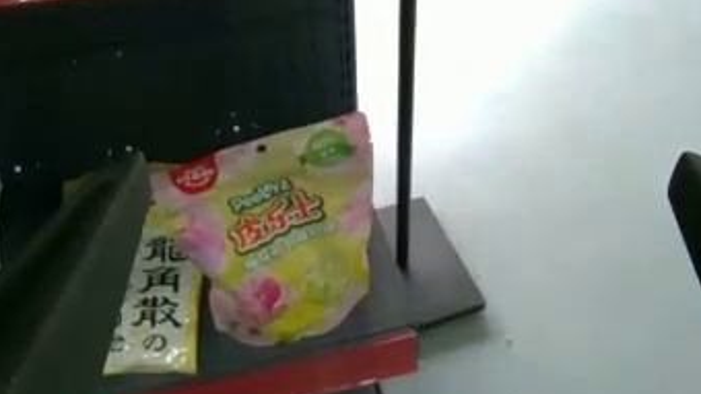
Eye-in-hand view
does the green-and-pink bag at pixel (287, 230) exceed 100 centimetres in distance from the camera Nope.
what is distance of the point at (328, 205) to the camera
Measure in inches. Around 23 inches.
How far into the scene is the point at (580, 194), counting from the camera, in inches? Around 58 inches.
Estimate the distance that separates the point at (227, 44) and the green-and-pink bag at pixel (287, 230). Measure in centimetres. Around 27 centimetres.
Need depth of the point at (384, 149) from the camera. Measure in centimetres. Around 159 centimetres.
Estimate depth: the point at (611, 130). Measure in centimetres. Around 161 centimetres.
